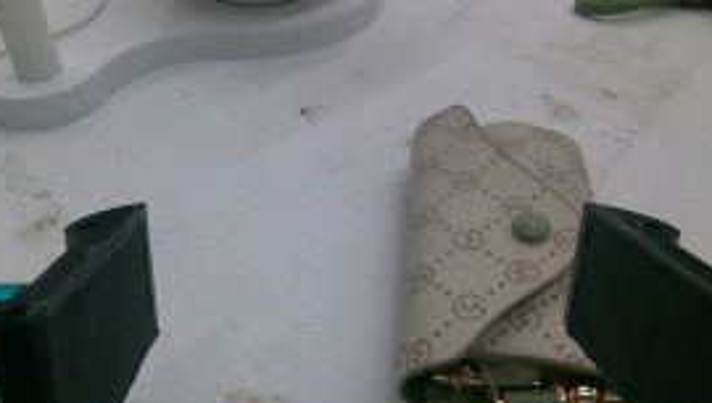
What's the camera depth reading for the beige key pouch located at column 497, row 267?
15.7 cm.
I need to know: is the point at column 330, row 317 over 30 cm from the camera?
No.
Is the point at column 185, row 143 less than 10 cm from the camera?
No.
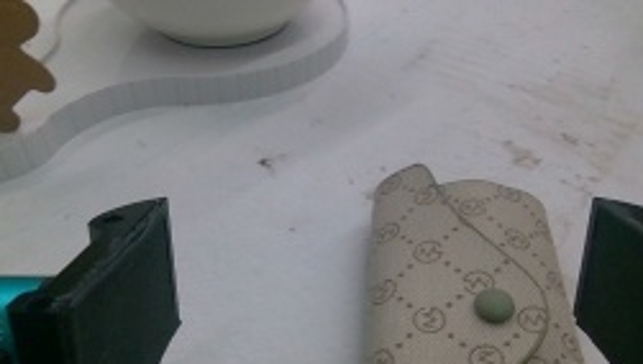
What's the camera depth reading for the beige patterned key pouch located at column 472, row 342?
14.1 cm.
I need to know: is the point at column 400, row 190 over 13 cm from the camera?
Yes.
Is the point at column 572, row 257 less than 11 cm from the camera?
No.
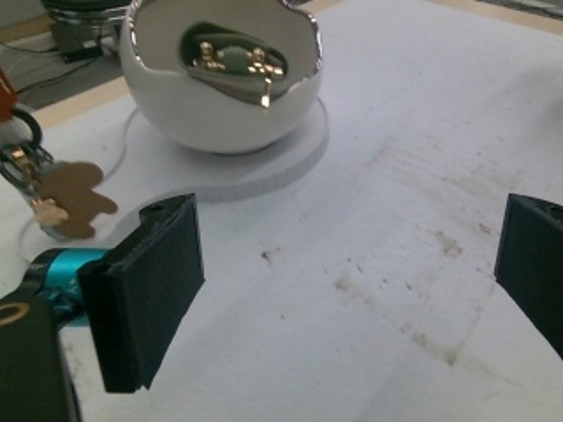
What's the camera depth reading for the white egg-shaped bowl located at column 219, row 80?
21.4 cm.
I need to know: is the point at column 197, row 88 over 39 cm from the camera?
No.
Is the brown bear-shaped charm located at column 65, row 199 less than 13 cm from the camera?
No.
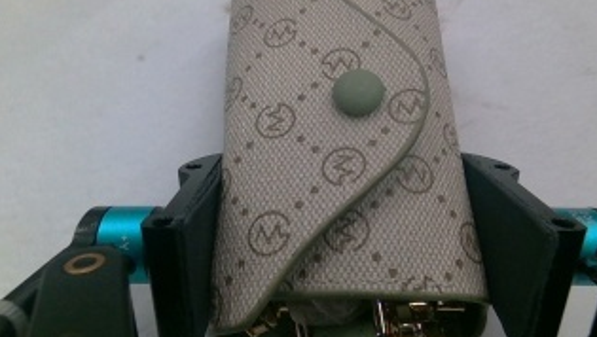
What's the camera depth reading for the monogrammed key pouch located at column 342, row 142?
7.4 cm.
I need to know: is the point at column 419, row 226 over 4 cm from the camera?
Yes.
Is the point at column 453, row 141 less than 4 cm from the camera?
No.
